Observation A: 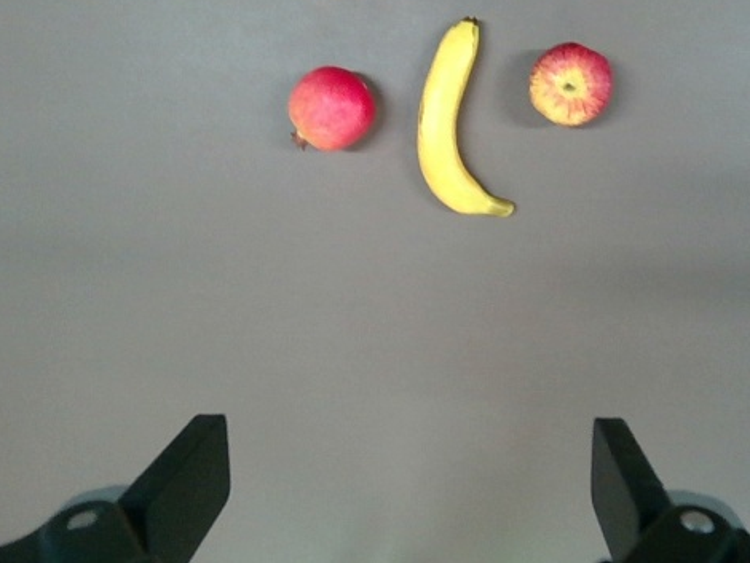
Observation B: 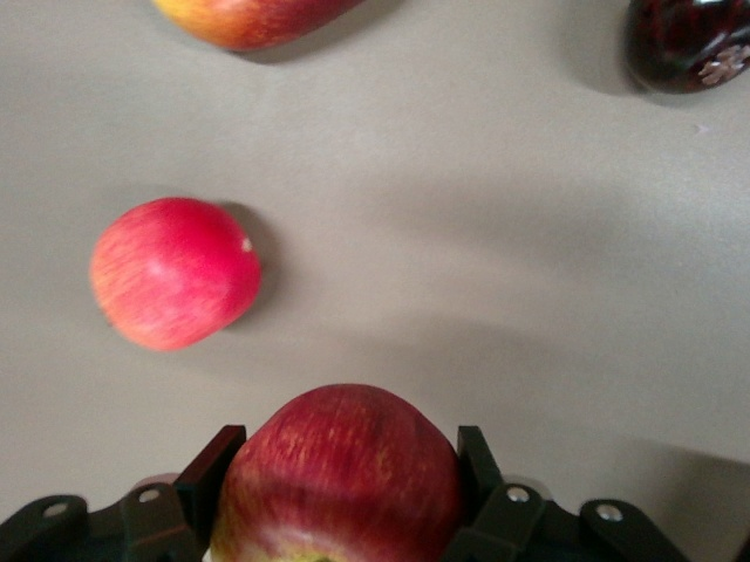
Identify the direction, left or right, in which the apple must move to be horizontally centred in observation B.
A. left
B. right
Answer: B.
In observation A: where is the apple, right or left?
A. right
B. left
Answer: A.
